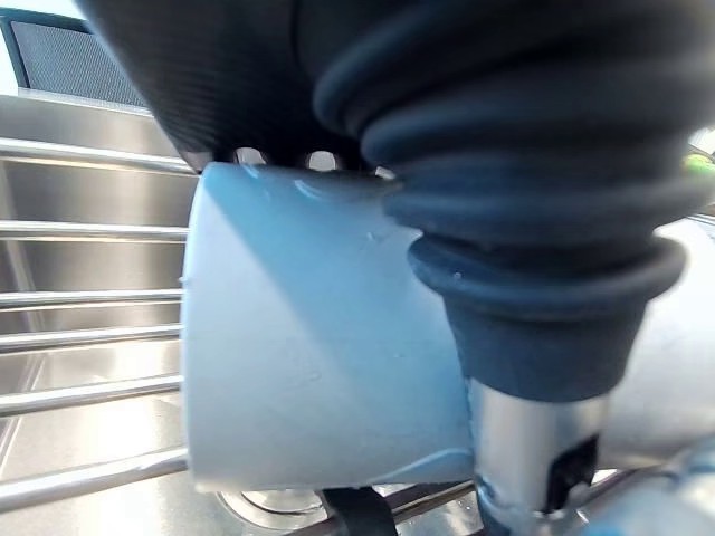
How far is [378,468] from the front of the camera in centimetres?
7.8

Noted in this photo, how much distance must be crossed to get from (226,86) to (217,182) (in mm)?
22

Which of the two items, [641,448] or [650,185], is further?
[641,448]

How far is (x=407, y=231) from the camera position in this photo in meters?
0.077

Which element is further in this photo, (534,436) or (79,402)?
(79,402)

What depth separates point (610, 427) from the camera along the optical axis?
8.1cm

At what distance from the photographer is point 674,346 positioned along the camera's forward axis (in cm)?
8.1

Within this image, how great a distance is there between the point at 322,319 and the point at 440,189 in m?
0.037

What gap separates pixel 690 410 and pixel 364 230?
3.60 inches

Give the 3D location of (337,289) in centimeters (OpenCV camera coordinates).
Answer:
(-0.6, 0.2, 7.4)

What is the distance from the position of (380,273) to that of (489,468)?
0.163ft

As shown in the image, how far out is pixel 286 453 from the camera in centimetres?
7.5

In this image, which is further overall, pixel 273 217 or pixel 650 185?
pixel 273 217

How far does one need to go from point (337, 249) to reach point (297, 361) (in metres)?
0.026

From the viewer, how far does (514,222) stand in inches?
1.99

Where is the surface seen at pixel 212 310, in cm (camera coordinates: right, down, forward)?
(-3.2, 0.7, 7.1)

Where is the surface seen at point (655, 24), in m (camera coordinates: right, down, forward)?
(0.035, -0.031, 0.041)

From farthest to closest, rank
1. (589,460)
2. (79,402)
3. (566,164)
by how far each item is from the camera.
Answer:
(79,402) > (589,460) > (566,164)

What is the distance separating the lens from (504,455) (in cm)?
7.2

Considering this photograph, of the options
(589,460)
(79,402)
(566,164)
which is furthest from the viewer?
(79,402)

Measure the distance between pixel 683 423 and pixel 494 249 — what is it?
0.075 metres

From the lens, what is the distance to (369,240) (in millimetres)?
76

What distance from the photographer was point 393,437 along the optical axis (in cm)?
7.6
